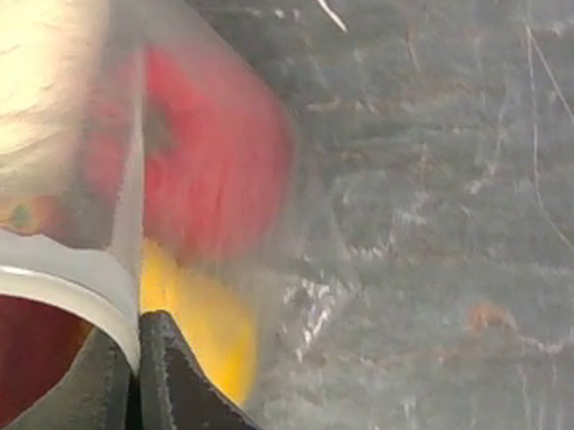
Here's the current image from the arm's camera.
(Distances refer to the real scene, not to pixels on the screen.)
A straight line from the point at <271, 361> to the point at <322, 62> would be 12.9 centimetres long.
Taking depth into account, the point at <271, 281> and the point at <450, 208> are 8.1 centimetres apart.
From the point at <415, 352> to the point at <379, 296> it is 2.8 centimetres.
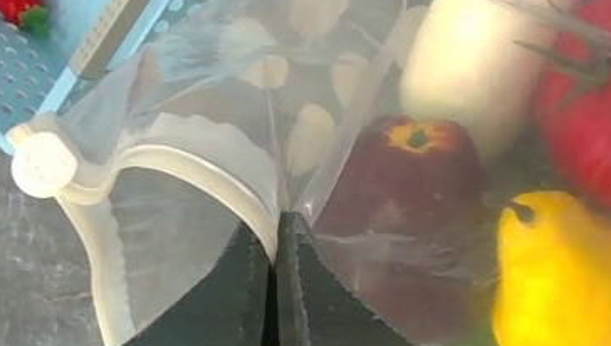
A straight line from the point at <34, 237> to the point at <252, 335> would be 44.6 centimetres long.
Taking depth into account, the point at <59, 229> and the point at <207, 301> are 41.3 centimetres apart.
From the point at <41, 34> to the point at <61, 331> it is 19.8 centimetres.
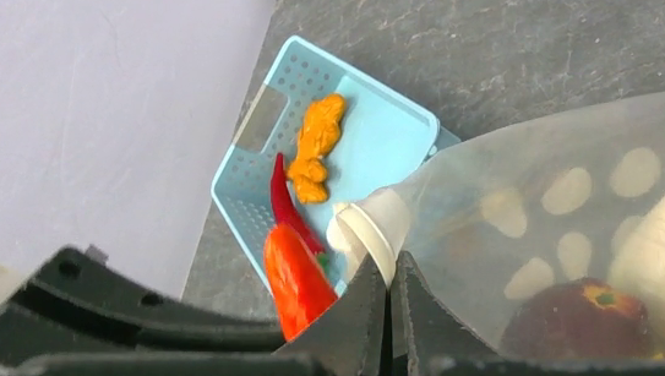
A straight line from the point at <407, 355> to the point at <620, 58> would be 38.0 centimetres long.
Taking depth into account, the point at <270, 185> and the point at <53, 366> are 62.0 centimetres apart.
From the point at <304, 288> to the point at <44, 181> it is 73.4 centimetres.
